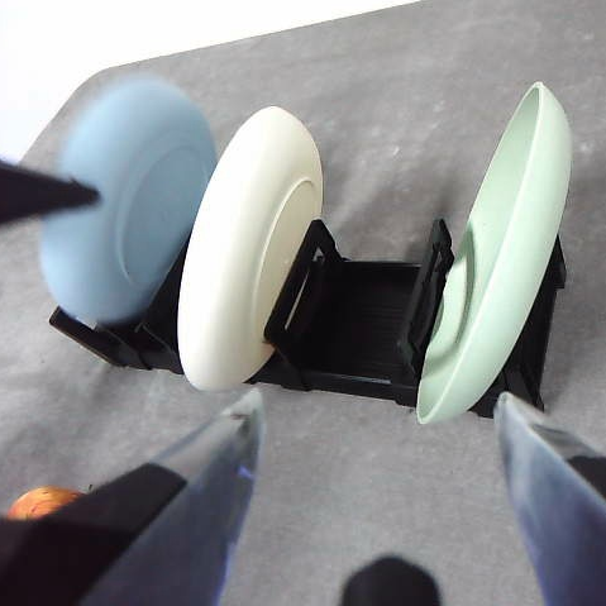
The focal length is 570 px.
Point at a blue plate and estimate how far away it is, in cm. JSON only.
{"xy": [139, 144], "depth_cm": 37.5}
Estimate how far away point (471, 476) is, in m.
0.36
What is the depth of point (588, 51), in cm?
53.3
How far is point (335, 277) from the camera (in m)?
0.47
